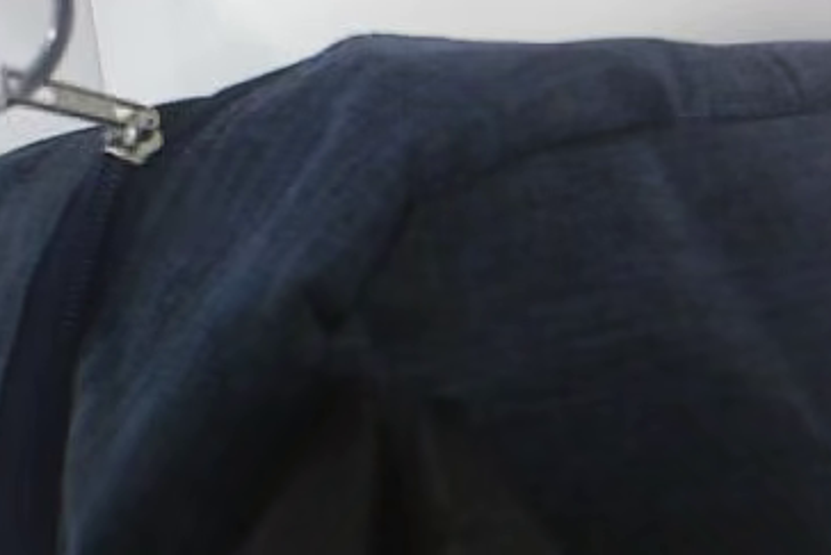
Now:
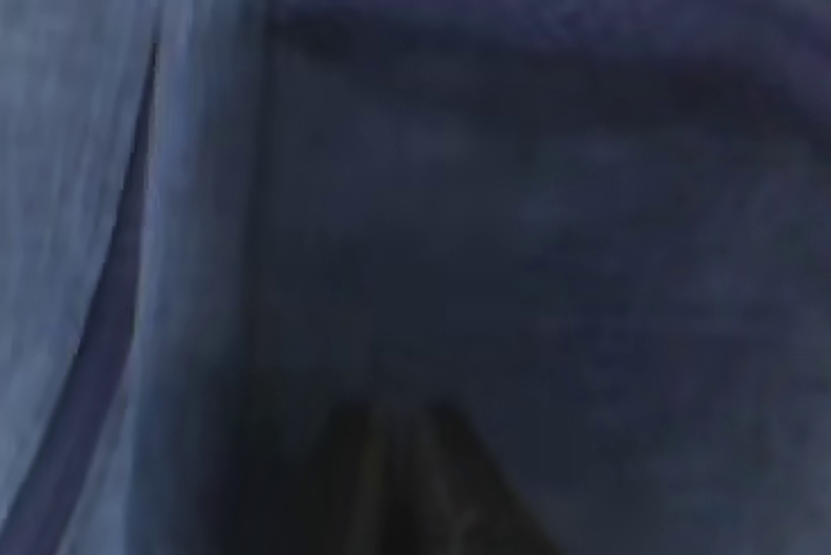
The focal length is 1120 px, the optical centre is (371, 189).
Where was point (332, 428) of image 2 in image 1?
on the gripper
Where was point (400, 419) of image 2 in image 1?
on the gripper
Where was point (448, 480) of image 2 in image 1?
on the gripper
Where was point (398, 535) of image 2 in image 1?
on the gripper
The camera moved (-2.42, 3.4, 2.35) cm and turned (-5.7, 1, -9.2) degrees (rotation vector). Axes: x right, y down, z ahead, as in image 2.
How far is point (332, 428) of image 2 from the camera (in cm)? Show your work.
In image 1: it moves with the camera, so can't triangulate
Depth ≈ 10.9 cm
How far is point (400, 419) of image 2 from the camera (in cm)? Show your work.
In image 1: it moves with the camera, so can't triangulate
Depth ≈ 11.3 cm
